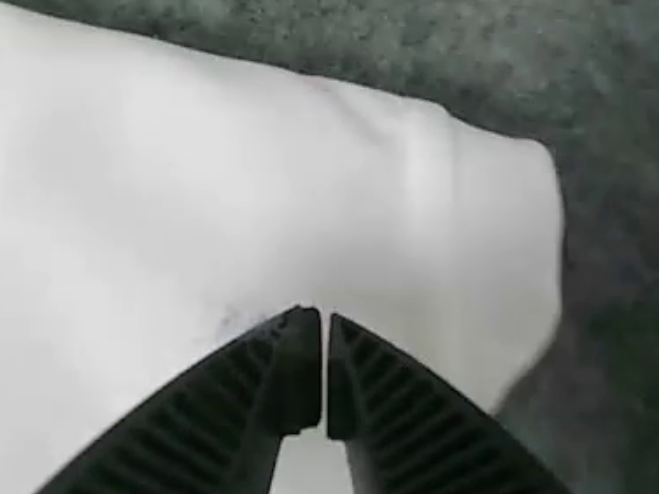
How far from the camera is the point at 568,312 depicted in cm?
17.0

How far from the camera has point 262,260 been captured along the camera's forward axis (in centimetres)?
14.7

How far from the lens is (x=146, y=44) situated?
0.15m

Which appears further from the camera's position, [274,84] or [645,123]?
[645,123]

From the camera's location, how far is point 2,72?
14.2 cm

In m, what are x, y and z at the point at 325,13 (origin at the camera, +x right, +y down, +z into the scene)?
(-0.001, -0.049, 0.162)

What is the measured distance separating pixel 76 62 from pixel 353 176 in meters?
0.05

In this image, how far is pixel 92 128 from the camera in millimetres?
144

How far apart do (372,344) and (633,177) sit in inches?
3.25

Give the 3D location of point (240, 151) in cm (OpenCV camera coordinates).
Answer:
(-1.6, -1.8, 14.5)

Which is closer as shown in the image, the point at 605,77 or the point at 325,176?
the point at 325,176

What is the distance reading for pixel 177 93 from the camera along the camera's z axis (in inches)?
5.68

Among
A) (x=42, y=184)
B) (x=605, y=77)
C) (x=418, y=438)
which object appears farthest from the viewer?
(x=605, y=77)

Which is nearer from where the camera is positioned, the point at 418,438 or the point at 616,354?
the point at 418,438

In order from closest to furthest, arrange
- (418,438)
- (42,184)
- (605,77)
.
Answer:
(418,438)
(42,184)
(605,77)

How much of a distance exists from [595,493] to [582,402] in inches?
0.79

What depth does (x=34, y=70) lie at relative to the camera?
0.14 metres

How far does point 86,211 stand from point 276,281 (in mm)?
36

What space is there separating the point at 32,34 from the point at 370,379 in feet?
0.28

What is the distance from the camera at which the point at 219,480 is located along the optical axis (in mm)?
95

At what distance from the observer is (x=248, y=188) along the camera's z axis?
146 mm

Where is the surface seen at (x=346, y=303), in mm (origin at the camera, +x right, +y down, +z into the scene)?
(3, 11, 149)

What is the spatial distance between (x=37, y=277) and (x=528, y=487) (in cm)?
9.5
